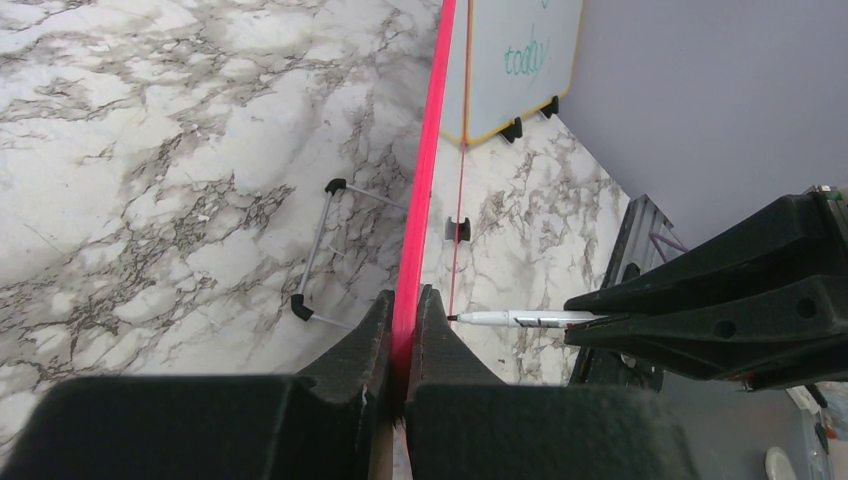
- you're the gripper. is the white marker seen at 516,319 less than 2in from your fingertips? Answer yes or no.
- No.
